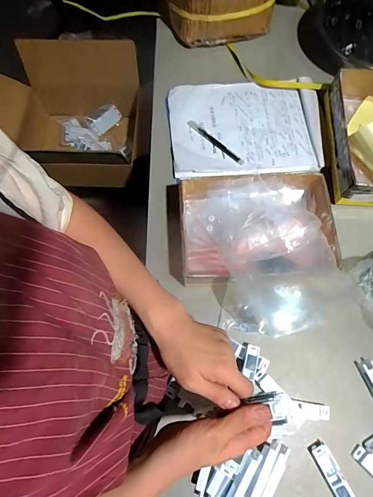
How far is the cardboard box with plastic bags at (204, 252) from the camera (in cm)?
57.1
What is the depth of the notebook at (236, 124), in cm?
68.3
